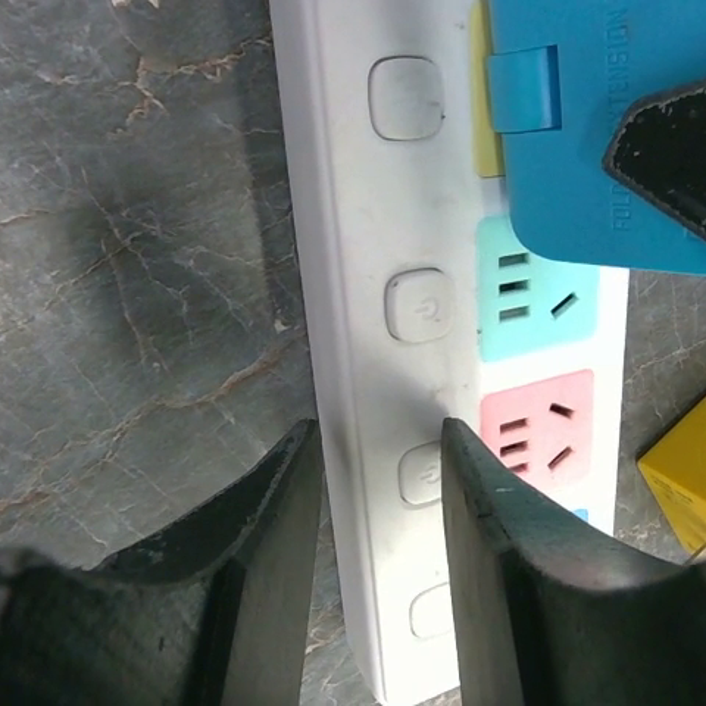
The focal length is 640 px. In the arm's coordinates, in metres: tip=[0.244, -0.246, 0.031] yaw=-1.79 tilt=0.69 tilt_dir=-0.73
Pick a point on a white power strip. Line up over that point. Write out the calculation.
White power strip: pixel (396, 202)
Spot straight below the gripper: (378, 434)
Error right in the image ≈ 0.001 m
Error up in the image ≈ 0.054 m
Image right, in the arm's axes = (cos(yaw), sin(yaw)) = (cos(-1.79), sin(-1.79)) = (-0.217, -0.976)
Image up, in the arm's axes = (-sin(yaw), cos(yaw)) = (0.976, -0.217)
Move = error right × image right + error up × image up = 0.001 × (-0.217, -0.976) + 0.054 × (0.976, -0.217) = (0.052, -0.013) m
New position = tip + move = (0.244, -0.246) + (0.052, -0.013) = (0.296, -0.259) m
Length of the move = √(0.052² + (-0.013)²) = 0.054 m
Lined up already (within 0.02 m)? 0.054 ≥ 0.02, so no
